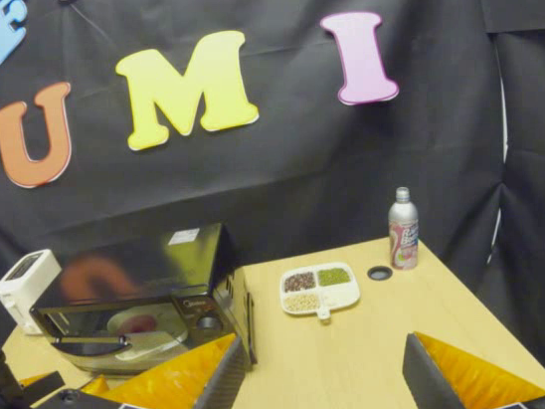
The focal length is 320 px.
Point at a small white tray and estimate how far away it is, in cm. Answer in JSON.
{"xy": [335, 297], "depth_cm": 59.7}
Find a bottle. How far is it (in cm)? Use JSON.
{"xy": [401, 219], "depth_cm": 63.2}
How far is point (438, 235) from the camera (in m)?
0.93
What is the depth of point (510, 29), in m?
0.62
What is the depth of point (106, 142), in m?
0.66
